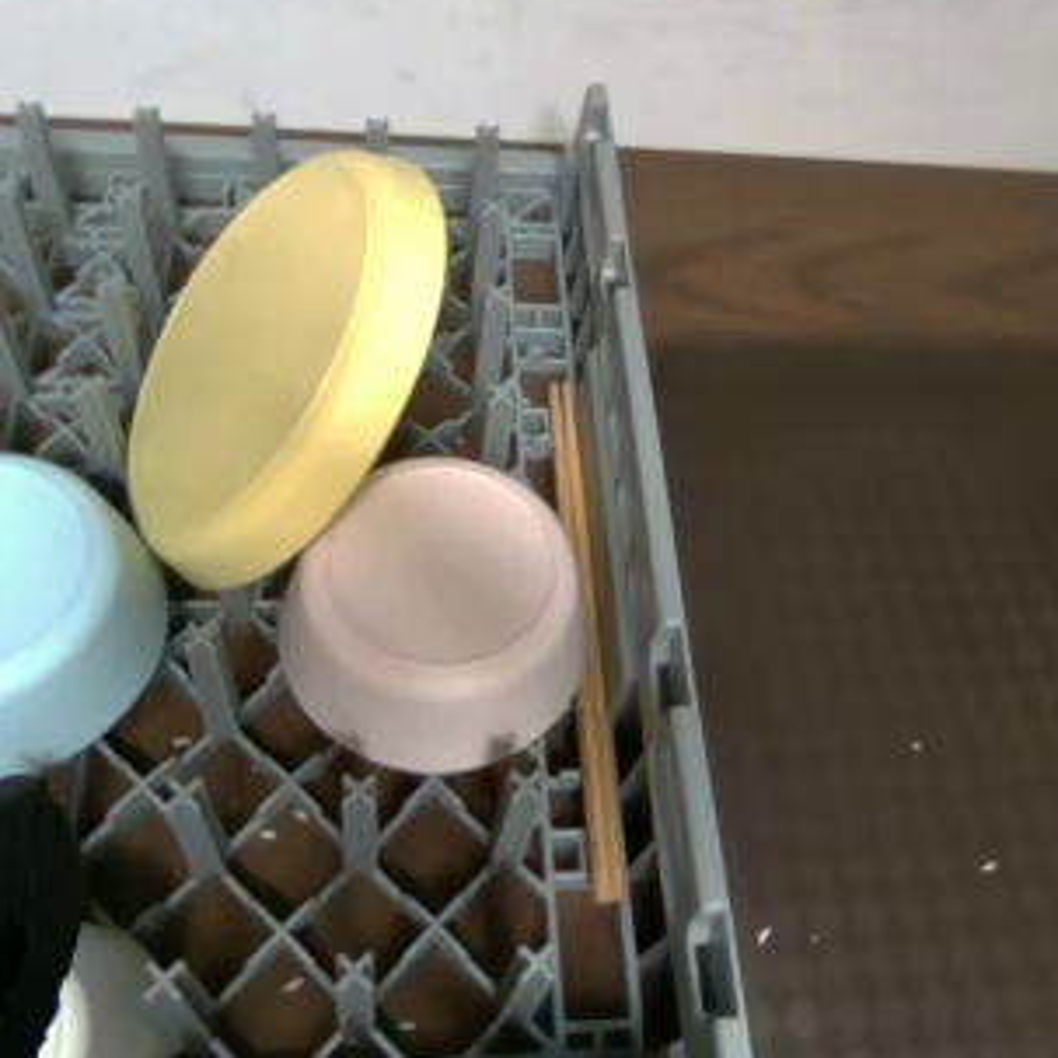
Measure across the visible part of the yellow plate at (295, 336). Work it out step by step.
Real size ≈ 16.7 cm
Edges: (182, 569), (389, 157)
Apparent size = √((389 − 182)² + (569 − 157)²) = 461 px
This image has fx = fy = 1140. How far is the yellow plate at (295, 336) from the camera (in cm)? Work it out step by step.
Depth = focal length × real size ÷ apparent size = 1140 × 16.7 ÷ 461 = 41.3 cm
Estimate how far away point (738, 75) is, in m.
0.66
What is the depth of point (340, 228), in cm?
41.0
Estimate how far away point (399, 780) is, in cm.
44.3
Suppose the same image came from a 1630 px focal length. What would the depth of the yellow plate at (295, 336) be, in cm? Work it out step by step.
Depth = focal length × real size ÷ apparent size = 1630 × 16.7 ÷ 461 = 59.0 cm
